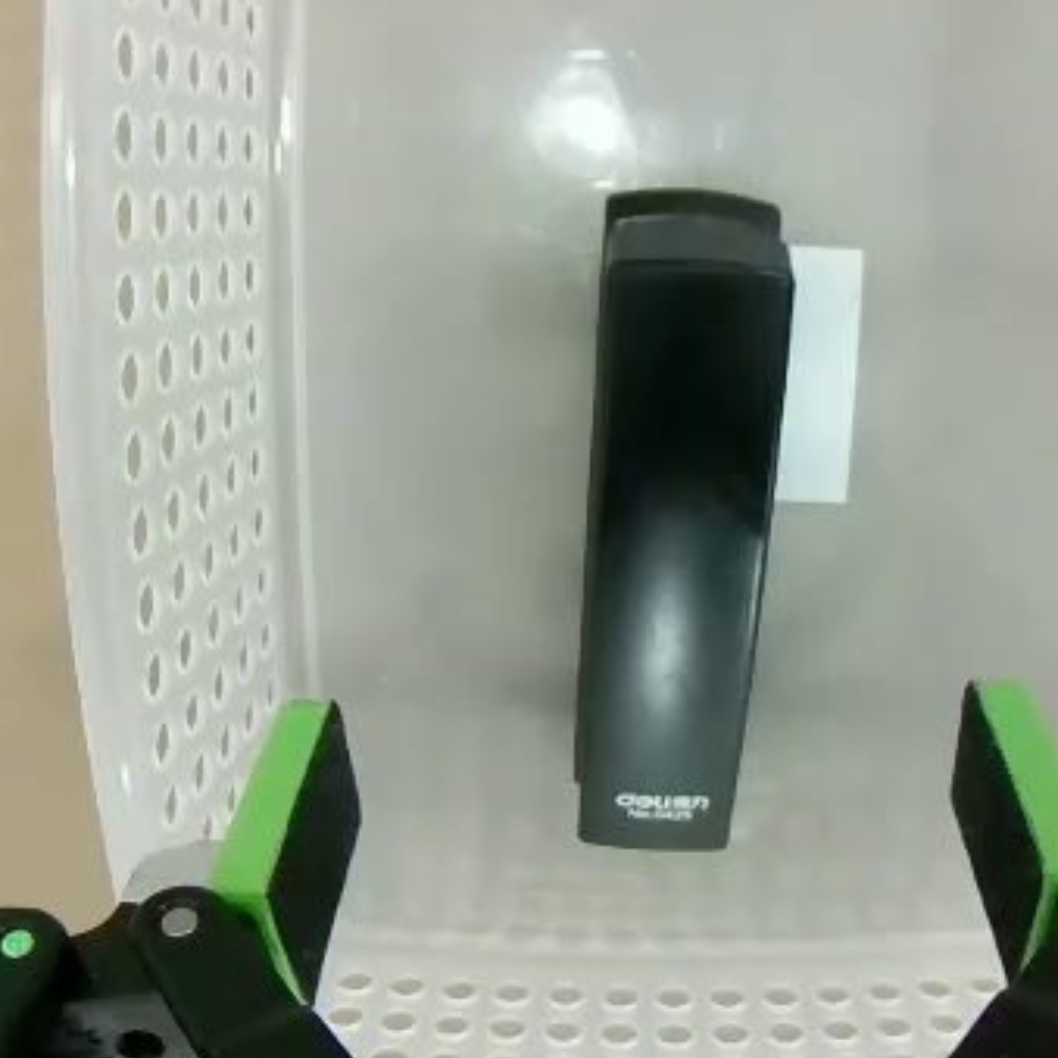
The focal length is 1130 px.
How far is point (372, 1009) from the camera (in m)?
0.22
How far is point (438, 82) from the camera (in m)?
0.21
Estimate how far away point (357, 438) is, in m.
0.22
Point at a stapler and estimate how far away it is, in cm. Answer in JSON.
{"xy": [681, 513], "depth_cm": 17.3}
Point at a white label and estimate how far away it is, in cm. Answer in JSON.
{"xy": [825, 376], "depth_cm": 21.9}
